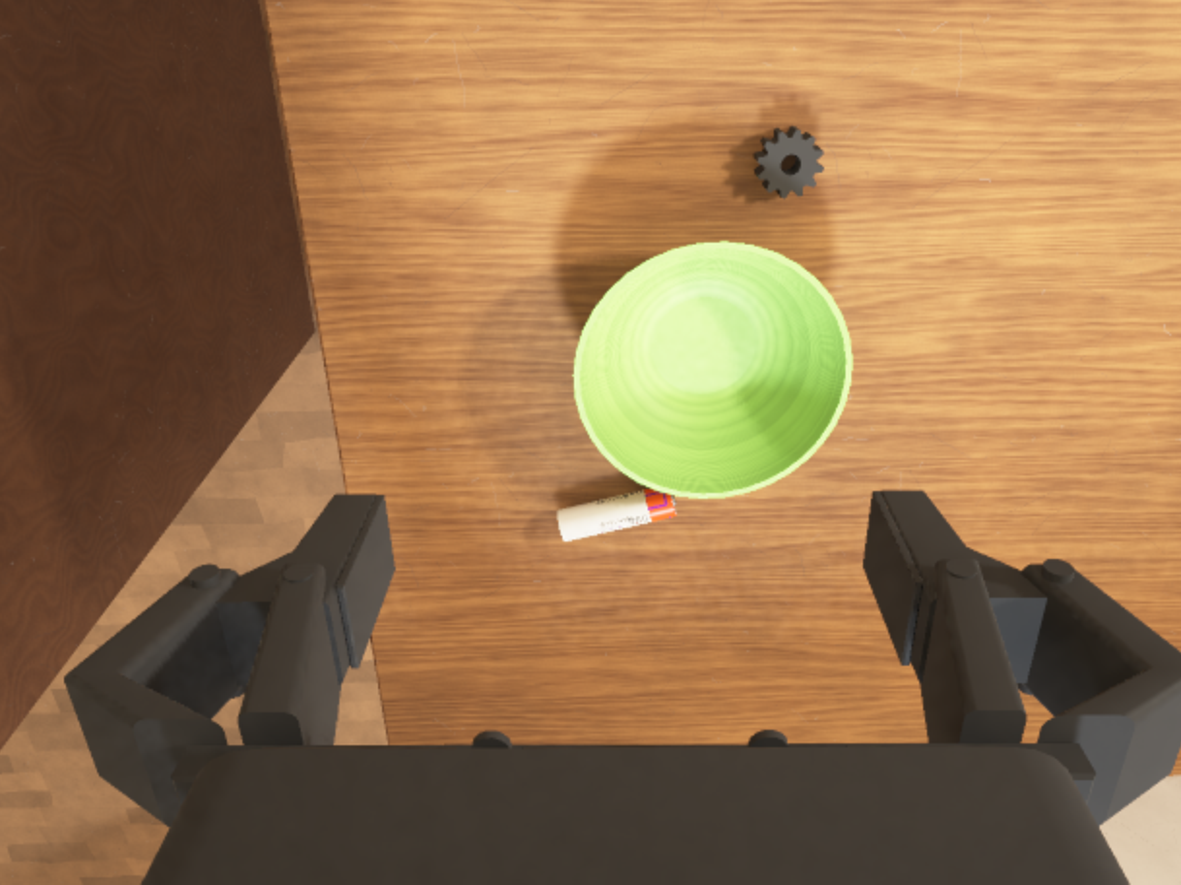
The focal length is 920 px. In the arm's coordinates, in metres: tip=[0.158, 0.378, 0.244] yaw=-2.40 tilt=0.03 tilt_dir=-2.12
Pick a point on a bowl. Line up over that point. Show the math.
Bowl: at (712, 369)
Where the gripper would land: (605, 185)
Gap right in the picture ≈ 0.055 m
Gap up in the picture ≈ -0.097 m
Picture right, in the arm's axes = (cos(yaw), sin(yaw)) = (cos(-2.40), sin(-2.40)) = (-0.737, -0.675)
Picture up, in the arm's axes = (-sin(yaw), cos(yaw)) = (0.675, -0.737)
Move = gap right × picture right + gap up × picture up = 0.055 × (-0.737, -0.675) + (-0.097) × (0.675, -0.737) = (-0.106, 0.034) m
Target = tip + move = (0.158, 0.378) + (-0.106, 0.034) = (0.052, 0.412) m
Length of the move = √((-0.106)² + 0.034²) = 0.111 m
Lined up before moving (within 0.02 m)? 0.111 ≥ 0.02, so no
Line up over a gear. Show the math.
Gear: at (797, 171)
Where the gripper would land: (605, 185)
Gap right in the picture ≈ 0.091 m
Gap up in the picture ≈ 0.008 m
Picture right, in the arm's axes = (cos(yaw), sin(yaw)) = (cos(-2.40), sin(-2.40)) = (-0.737, -0.675)
Picture up, in the arm's axes = (-sin(yaw), cos(yaw)) = (0.675, -0.737)
Move = gap right × picture right + gap up × picture up = 0.091 × (-0.737, -0.675) + 0.008 × (0.675, -0.737) = (-0.062, -0.067) m
Target = tip + move = (0.158, 0.378) + (-0.062, -0.067) = (0.096, 0.311) m
Length of the move = √((-0.062)² + (-0.067)²) = 0.091 m
Lined up before moving (within 0.02 m)? 0.091 ≥ 0.02, so no
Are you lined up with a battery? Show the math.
Battery: at (615, 513)
Where the gripper would land: (605, 185)
Gap right in the picture ≈ 0.002 m
Gap up in the picture ≈ -0.177 m
Picture right, in the arm's axes = (cos(yaw), sin(yaw)) = (cos(-2.40), sin(-2.40)) = (-0.737, -0.675)
Picture up, in the arm's axes = (-sin(yaw), cos(yaw)) = (0.675, -0.737)
Move = gap right × picture right + gap up × picture up = 0.002 × (-0.737, -0.675) + (-0.177) × (0.675, -0.737) = (-0.121, 0.129) m
Target = tip + move = (0.158, 0.378) + (-0.121, 0.129) = (0.037, 0.507) m
Length of the move = √((-0.121)² + 0.129²) = 0.177 m
Lined up (within 0.02 m)? 0.177 ≥ 0.02, so no
